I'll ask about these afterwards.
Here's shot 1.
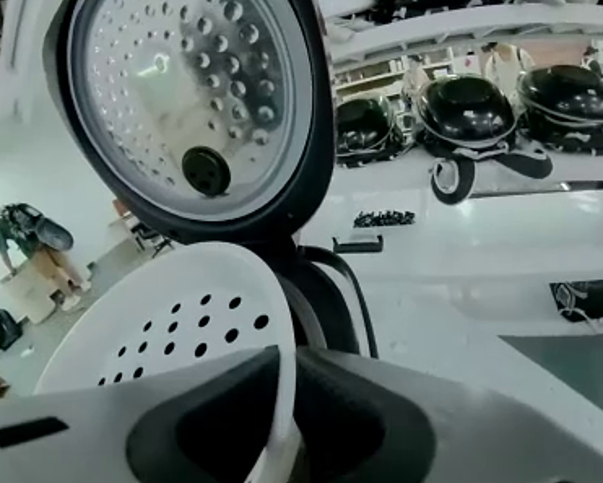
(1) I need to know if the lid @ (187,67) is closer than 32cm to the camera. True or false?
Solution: true
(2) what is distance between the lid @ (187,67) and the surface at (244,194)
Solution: 10.8cm
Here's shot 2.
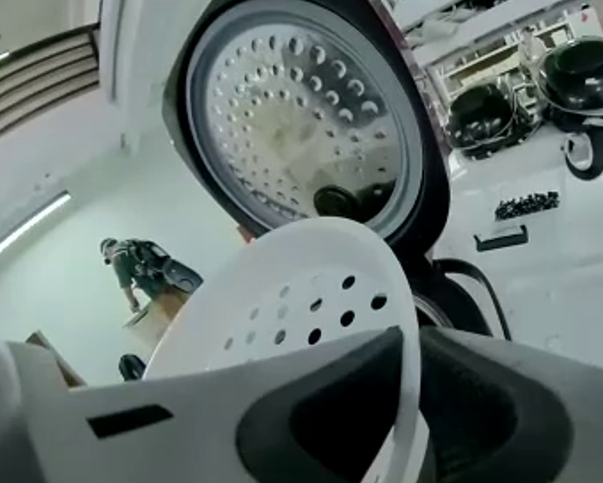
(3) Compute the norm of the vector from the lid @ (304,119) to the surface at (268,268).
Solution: 11.6cm
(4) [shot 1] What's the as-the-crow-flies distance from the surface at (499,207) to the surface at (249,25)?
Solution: 141.1cm
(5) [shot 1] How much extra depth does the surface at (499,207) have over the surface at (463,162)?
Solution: 42.9cm
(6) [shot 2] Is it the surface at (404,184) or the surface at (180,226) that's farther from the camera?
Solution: the surface at (180,226)
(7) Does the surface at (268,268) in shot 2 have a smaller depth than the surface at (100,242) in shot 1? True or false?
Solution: true
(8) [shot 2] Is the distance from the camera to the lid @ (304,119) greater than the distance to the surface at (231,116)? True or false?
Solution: false
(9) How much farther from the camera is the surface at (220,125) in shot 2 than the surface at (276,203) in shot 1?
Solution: 7.2cm
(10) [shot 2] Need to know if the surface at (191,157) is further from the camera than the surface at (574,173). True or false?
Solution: false
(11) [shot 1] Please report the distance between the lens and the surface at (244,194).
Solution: 20.0cm
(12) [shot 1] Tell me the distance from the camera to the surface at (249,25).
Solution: 11.2cm
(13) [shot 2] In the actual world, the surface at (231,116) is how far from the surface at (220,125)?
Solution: 2.0cm
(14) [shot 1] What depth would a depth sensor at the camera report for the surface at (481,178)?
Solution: 61.5cm
